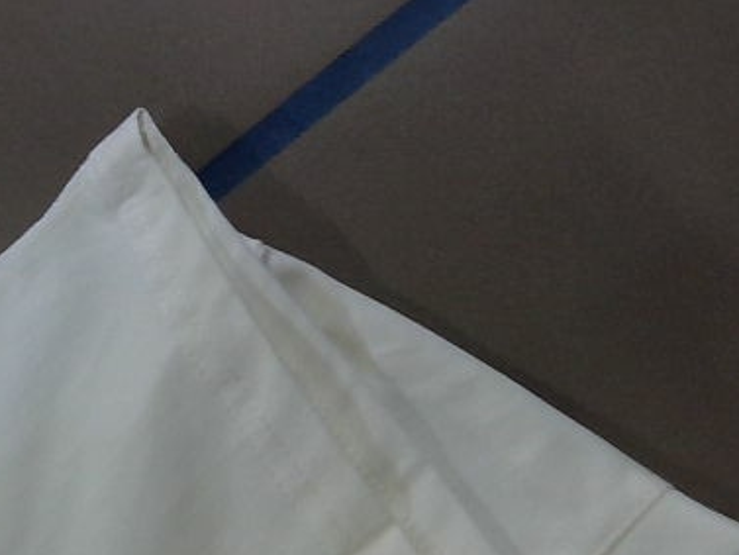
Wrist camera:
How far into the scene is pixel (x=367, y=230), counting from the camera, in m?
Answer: 0.236 m
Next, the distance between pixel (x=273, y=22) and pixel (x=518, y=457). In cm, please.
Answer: 13.0 cm
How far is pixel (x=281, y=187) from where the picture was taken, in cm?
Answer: 24.0 cm
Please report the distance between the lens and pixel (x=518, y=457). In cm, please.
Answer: 22.4 cm
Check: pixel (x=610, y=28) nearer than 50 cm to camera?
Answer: Yes
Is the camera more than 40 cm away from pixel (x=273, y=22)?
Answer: No
